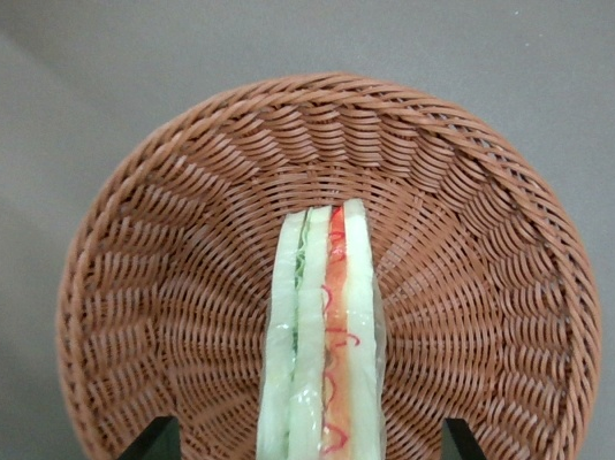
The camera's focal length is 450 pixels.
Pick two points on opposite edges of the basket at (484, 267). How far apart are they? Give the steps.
Physical size: about 28.8 cm
Opposite edges: (58, 312), (598, 312)
Apparent size = 598 - 58 = 540 px
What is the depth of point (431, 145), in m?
0.232
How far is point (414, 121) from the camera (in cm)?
22.0
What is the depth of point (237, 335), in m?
0.284
